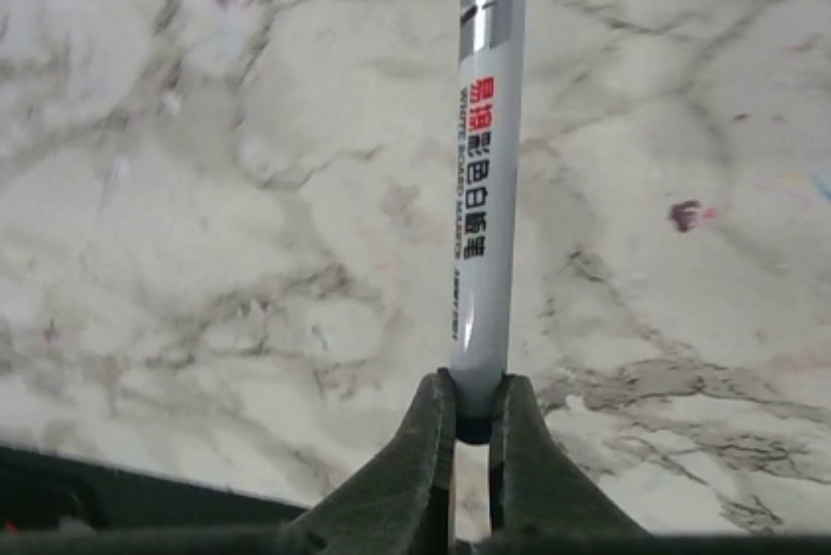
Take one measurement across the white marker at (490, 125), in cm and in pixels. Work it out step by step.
True size ≈ 1.0 cm
Opposite edges: (456, 125), (517, 126)
Apparent size = √((517 - 456)² + (126 - 125)²) = 61 px
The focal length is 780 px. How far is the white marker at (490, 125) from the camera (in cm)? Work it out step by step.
Distance from the camera = focal length × true size / apparent size = 780 × 1.0 / 61 = 12.8 cm
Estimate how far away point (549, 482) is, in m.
0.093
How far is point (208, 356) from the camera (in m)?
0.311
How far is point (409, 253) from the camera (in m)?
0.249
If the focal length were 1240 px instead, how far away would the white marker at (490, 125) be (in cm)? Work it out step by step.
Distance from the camera = focal length × true size / apparent size = 1240 × 1.0 / 61 = 20.3 cm
